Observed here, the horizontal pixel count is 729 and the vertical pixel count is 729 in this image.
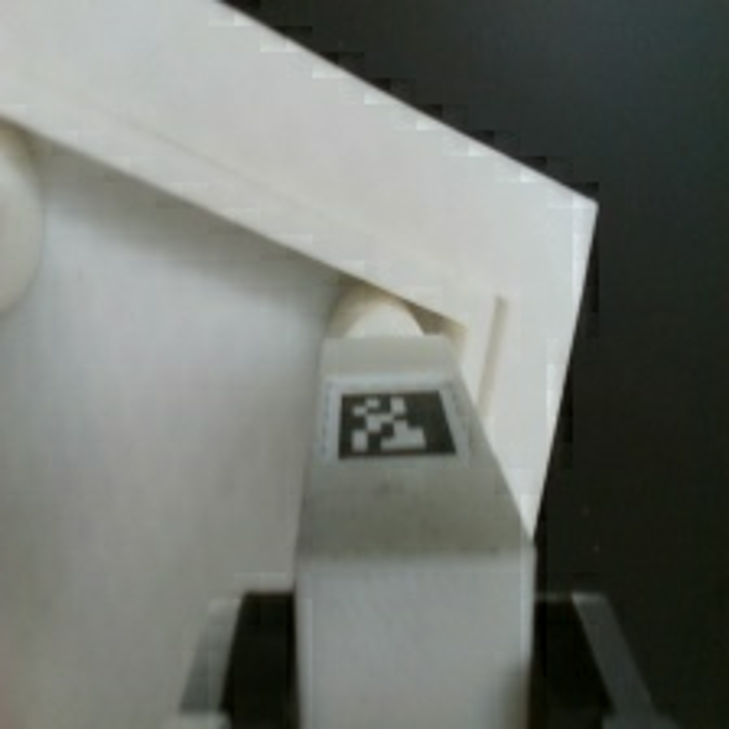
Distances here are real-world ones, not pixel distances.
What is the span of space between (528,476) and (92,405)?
0.439 feet

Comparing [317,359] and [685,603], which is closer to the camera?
[317,359]

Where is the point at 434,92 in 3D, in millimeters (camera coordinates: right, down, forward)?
(20, -47, 161)

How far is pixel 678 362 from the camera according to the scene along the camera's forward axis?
7.26 inches

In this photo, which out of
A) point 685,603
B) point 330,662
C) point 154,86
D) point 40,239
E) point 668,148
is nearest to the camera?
point 330,662

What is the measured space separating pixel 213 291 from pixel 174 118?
0.041 metres

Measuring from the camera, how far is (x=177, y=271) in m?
0.159

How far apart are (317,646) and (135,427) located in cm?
11.8

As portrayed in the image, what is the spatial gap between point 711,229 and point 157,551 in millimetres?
198

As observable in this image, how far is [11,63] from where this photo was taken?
0.397 feet

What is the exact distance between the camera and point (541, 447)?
0.148m

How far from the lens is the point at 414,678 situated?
0.228 feet

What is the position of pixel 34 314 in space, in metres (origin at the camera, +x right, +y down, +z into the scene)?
(-0.101, -0.008, 0.156)

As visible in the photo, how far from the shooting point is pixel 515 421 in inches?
5.76

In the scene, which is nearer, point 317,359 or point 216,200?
point 216,200

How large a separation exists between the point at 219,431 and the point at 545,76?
0.403 feet

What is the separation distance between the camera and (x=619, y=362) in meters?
0.182

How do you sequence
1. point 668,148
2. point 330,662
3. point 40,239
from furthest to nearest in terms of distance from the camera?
point 668,148, point 40,239, point 330,662

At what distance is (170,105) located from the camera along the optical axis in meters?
0.125

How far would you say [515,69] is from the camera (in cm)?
16.3

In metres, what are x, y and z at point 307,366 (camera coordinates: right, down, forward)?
(-0.020, 0.001, 0.168)

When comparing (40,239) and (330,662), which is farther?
(40,239)

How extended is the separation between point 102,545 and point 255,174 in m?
0.093
